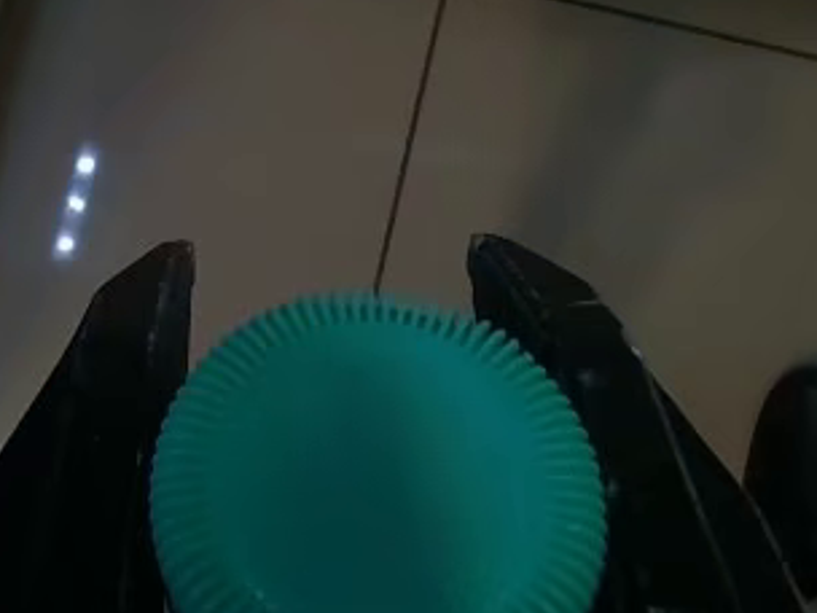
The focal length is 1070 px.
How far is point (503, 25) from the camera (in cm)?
64.7
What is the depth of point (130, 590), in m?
0.070
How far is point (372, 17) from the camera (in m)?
0.647
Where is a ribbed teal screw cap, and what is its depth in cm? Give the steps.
Location: (382, 512)
Edges: (154, 536), (603, 536)
Span in pixels = 603 − 154 = 449 px
Real span ≈ 2.9 cm
Depth = focal length × real span ÷ span in pixels = 1070 × 2.9 ÷ 449 = 6.9 cm
